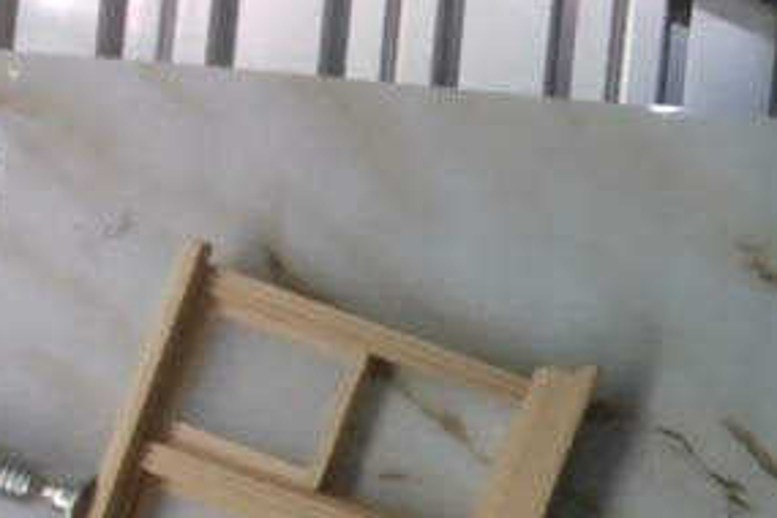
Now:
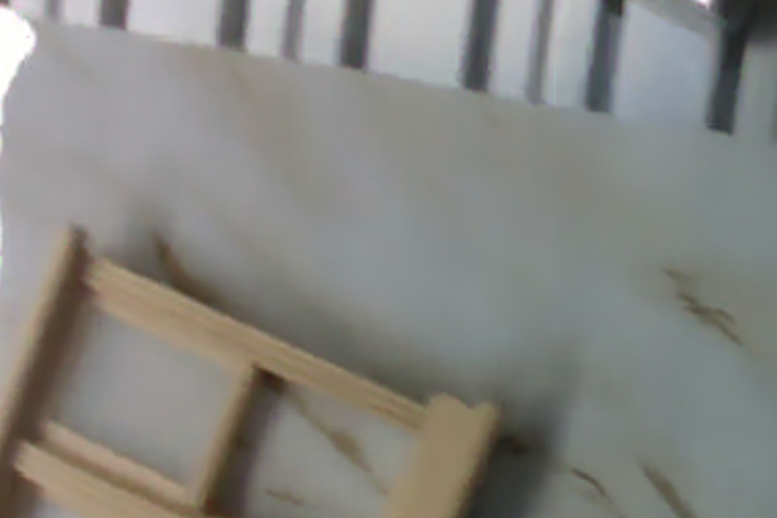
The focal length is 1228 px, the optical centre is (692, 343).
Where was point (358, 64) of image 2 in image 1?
[449, 83]
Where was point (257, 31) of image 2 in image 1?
[355, 63]
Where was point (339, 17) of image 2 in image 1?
[431, 47]
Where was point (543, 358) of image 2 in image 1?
[629, 331]
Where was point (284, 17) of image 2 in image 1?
[380, 51]
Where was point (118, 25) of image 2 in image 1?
[226, 65]
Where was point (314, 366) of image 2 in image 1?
[426, 351]
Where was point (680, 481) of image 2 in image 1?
[761, 435]
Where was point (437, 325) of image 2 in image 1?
[530, 309]
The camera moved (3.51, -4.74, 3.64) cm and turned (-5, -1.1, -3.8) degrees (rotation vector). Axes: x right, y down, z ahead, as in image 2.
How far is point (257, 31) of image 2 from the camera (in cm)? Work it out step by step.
Match in image 1: (355, 63)
Lens distortion: small
Corrected for the turn = (355, 63) rotated by (5, 1.1, 3.8) degrees = (395, -72)
Disparity in x = 395 − 257 = 138 px
Pixels from centre = 395 − 692 = -297 px
Depth = (focal length × move right − pixels from centre × move ahead) ÷ disparity = (1228 × 3.51 − (-297) × 3.64) ÷ 138 = (4310.28 − (-1081.08)) ÷ 138 = 5391.36 ÷ 138 = 39.1 cm
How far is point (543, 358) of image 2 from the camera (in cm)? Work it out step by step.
Match in image 1: (629, 331)
Lens distortion: small
Corrected for the turn = (629, 331) rotated by (5, 1.1, 3.8) degrees = (657, 220)
Disparity in y = 220 − 358 = -138 px
Pixels from centre = 220 − 343 = -123 px
Depth = (focal length × move down − pixels from centre × move ahead) ÷ disparity = (1228 × (-4.74) − (-123) × 3.64) ÷ (-138) = (-5820.72 − (-447.72)) ÷ (-138) = -5373 ÷ (-138) = 38.9 cm
